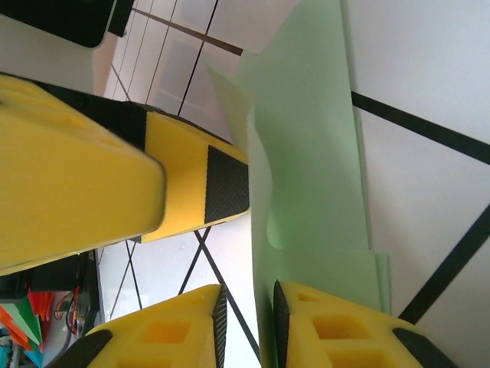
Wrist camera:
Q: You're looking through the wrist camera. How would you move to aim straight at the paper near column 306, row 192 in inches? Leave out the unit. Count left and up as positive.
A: [-0.8, +0.8]
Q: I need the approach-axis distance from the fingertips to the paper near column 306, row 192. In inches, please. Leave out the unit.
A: 1.2
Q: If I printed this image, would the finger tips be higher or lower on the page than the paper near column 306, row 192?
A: lower
